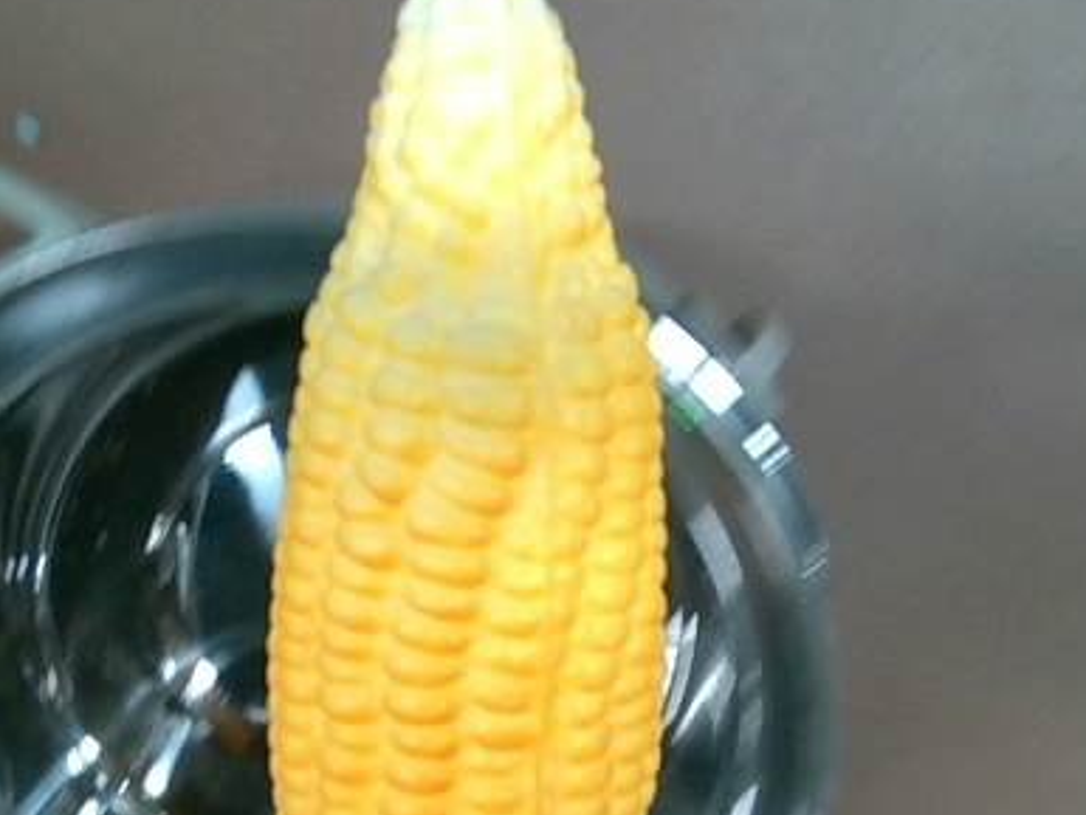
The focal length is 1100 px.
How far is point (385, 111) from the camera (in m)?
0.105
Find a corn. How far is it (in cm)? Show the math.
Pixel: (469, 602)
Endpoints: (281, 528), (665, 542)
Span in pixels = √((665 − 281)² + (542 − 528)²) = 384 px
Actual span ≈ 3.9 cm
Distance = focal length × actual span ÷ span in pixels = 1100 × 3.9 ÷ 384 = 11.2 cm
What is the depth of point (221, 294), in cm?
21.7
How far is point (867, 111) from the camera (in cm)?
33.8
